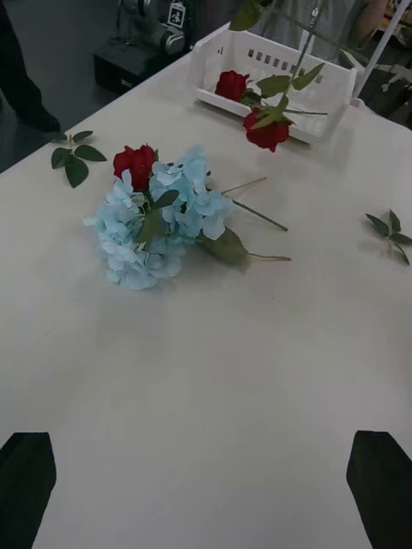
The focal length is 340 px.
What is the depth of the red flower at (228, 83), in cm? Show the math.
Actual size ≈ 6.8 cm
Edge pixels: (218, 80), (245, 89)
Apparent size = √((245 - 218)² + (89 - 80)²) = 28 px
Depth = focal length · actual size / apparent size = 340 · 6.8 / 28 = 82.6 cm
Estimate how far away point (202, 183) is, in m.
0.457
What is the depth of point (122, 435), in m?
0.351
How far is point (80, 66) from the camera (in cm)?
241.9
